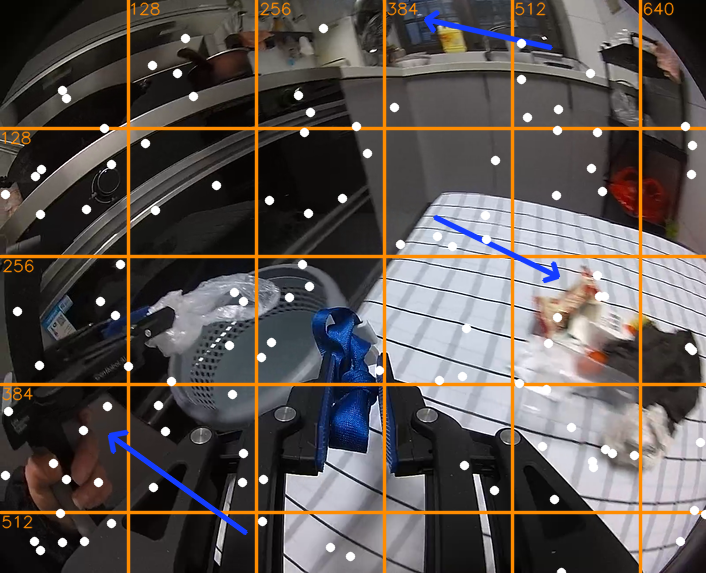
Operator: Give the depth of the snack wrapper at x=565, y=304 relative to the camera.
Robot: Roughly 21.5cm.
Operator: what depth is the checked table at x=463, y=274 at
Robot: Somewhere near 33.9cm.
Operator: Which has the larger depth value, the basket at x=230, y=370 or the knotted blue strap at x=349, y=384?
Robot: I think the basket.
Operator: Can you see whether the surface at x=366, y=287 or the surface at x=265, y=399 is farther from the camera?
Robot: That would be the surface at x=366, y=287.
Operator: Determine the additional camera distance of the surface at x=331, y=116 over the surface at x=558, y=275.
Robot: by 33.2cm
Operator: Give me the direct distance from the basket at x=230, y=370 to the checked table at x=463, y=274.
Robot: Just about 40.4cm.
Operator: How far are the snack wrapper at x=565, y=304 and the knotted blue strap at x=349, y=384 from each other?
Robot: I get 24.1cm.
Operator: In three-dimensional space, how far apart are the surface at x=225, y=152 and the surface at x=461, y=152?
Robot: About 101.4cm apart.
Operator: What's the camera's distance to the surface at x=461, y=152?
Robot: It's about 101.8cm away.
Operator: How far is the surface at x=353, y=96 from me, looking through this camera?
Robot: Roughly 66.6cm.
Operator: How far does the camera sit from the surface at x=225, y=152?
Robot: It's about 42.5cm away.
